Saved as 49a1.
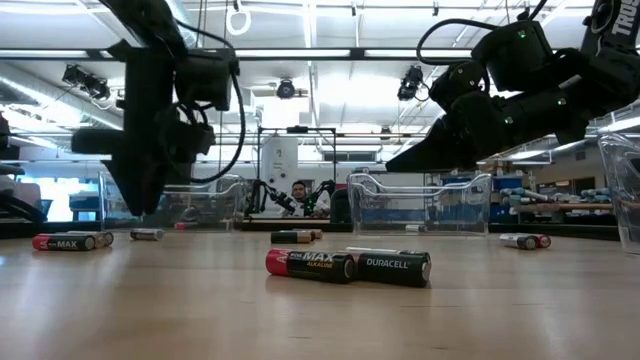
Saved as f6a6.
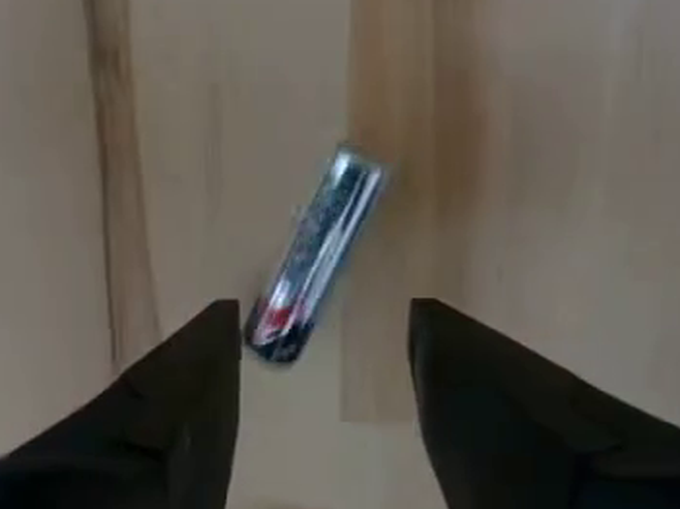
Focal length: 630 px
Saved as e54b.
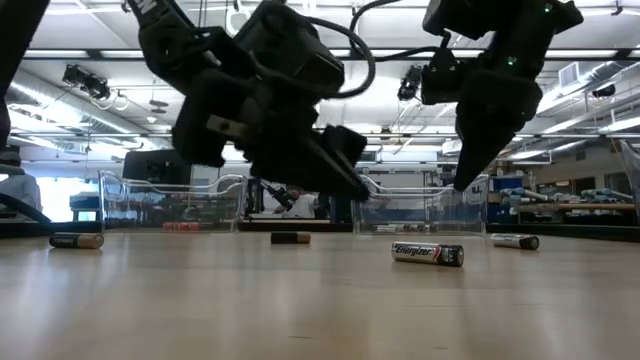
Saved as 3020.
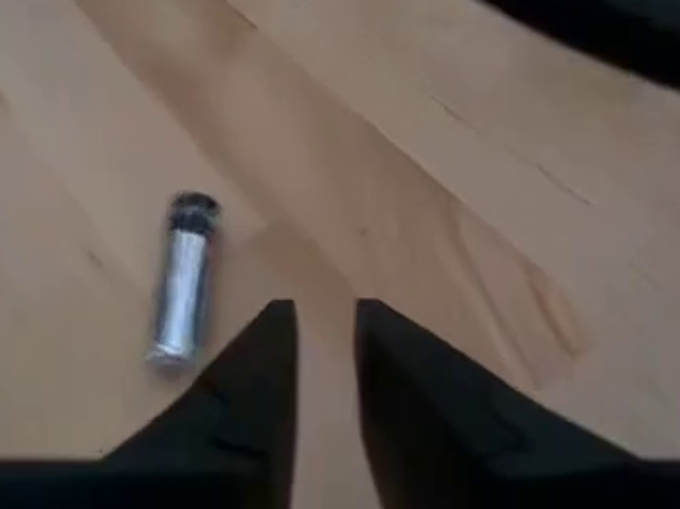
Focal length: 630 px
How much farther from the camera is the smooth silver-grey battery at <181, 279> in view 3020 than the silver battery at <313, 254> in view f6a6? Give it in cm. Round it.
3 cm.

